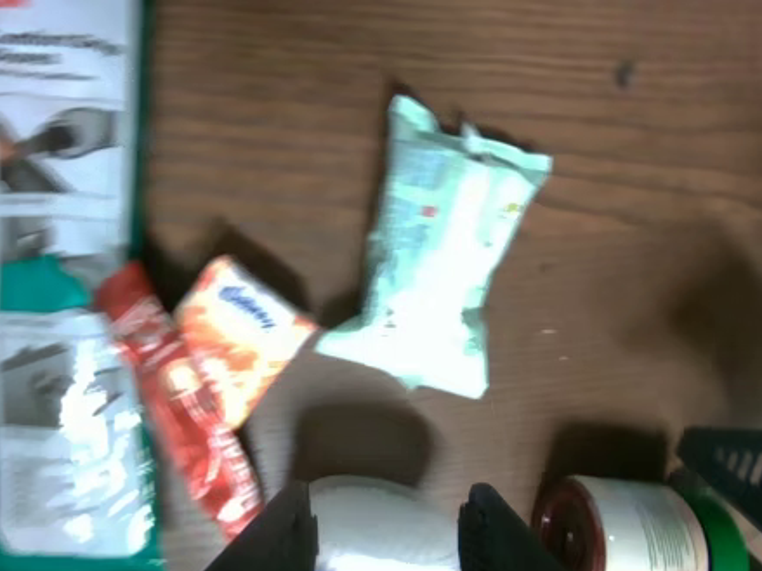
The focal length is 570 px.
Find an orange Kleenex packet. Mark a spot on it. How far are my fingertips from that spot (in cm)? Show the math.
Where the fingertips would meet: pixel (377, 512), depth ≈ 9.5 cm
Orange Kleenex packet: pixel (245, 330), depth ≈ 24.5 cm
Forward = object depth - fingertip depth = 24.5 - 9.5 = 15.0 cm
Right of the fingertips ≈ -5.9 cm
Down from the fingertips ≈ -2.6 cm
Distance = √(forward² + right² + down²) = √(15.0² + (-5.9)² + (-2.6)²) = 16.3 cm
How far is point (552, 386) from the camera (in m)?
0.316
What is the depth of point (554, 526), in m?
0.298
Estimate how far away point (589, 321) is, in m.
0.315
